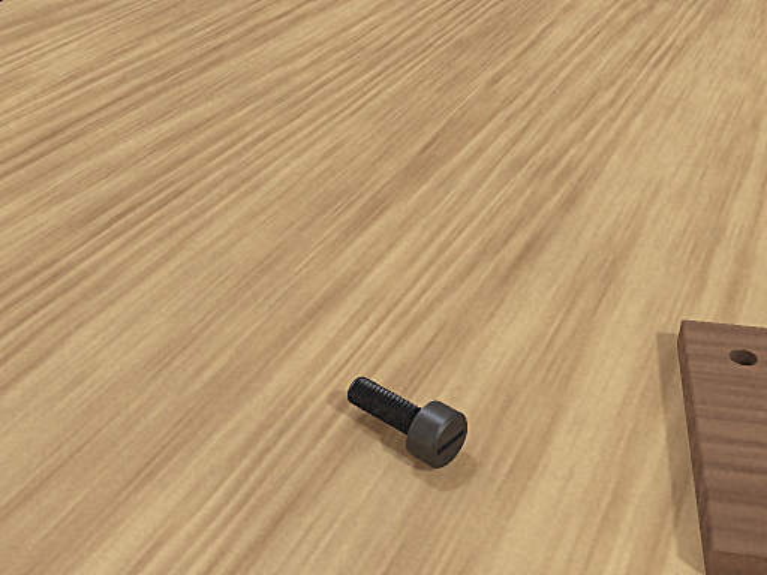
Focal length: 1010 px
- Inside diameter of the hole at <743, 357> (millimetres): 8
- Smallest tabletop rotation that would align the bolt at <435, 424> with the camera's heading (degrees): 49
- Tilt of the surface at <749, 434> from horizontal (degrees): 0
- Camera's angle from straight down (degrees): 58
